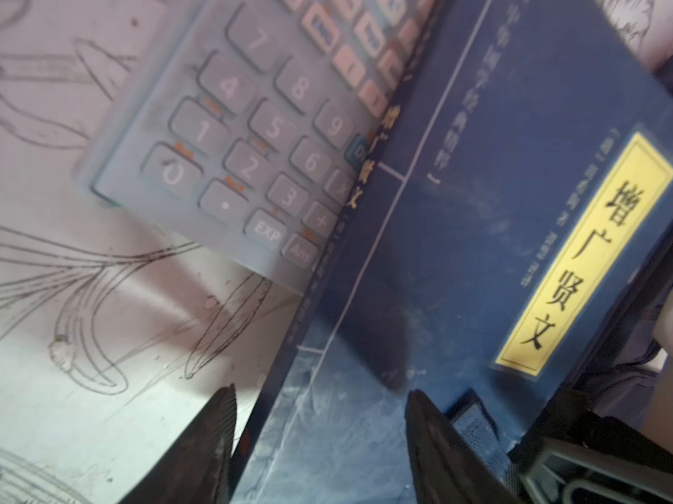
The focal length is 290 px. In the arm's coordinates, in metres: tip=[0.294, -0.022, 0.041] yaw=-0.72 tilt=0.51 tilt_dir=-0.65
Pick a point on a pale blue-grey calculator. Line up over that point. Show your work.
Pale blue-grey calculator: at (235, 135)
Going straight down, the gripper lands at: (323, 405)
Gap right in the picture ≈ -0.015 m
Gap up in the picture ≈ 0.079 m
Picture right, in the arm's axes = (cos(yaw), sin(yaw)) = (cos(-0.72), sin(-0.72)) = (0.752, -0.659)
Picture up, in the arm's axes = (-sin(yaw), cos(yaw)) = (0.659, 0.752)
Move = gap right · picture right + gap up · picture up = -0.015 · (0.752, -0.659) + 0.079 · (0.659, 0.752) = (0.041, 0.069) m
Target = tip + move = (0.294, -0.022) + (0.041, 0.069) = (0.335, 0.047) m
Length of the move = √(0.041² + 0.069²) = 0.080 m
Lined up to begin with (within 0.02 m)? 0.080 ≥ 0.02, so no
